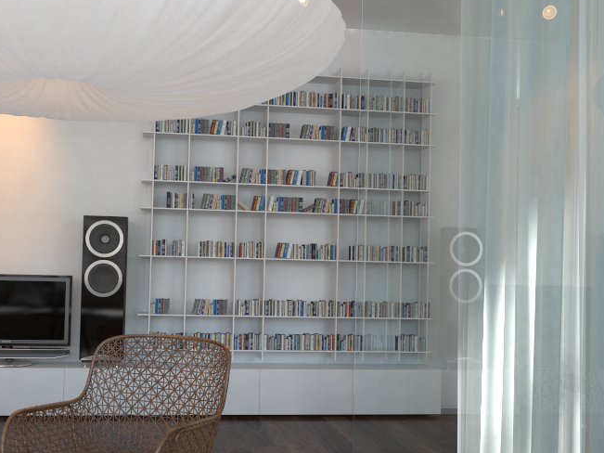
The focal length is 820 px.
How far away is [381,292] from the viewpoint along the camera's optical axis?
3.31 meters

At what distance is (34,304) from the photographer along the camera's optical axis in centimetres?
543

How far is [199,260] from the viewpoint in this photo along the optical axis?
5.82m

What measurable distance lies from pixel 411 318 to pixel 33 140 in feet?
12.0

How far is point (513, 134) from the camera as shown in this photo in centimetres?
213

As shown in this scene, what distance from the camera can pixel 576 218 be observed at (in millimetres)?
1791

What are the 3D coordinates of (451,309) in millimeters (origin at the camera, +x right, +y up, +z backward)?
(458, -255, -2526)

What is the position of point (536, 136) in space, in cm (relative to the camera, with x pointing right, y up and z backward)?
(57, 22, -199)

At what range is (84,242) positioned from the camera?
5382 mm

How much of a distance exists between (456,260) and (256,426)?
3.05 meters

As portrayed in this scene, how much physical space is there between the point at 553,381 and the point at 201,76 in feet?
3.50

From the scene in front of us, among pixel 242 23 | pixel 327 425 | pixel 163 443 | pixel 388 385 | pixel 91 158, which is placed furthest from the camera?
pixel 91 158

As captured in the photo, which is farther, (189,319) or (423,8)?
(189,319)

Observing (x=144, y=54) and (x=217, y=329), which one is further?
(x=217, y=329)

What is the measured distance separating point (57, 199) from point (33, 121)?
1.86 ft

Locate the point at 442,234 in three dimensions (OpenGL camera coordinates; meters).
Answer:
(0.45, -0.03, -2.63)

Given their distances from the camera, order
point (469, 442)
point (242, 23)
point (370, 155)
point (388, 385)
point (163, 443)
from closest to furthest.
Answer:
point (242, 23) → point (469, 442) → point (163, 443) → point (388, 385) → point (370, 155)

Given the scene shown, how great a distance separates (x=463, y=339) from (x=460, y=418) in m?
0.23

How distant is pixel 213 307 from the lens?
562cm

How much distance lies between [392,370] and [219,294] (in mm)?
2876

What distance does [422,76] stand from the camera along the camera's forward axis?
289 centimetres

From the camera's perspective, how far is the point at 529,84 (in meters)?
2.05

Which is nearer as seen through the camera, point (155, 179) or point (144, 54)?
point (144, 54)
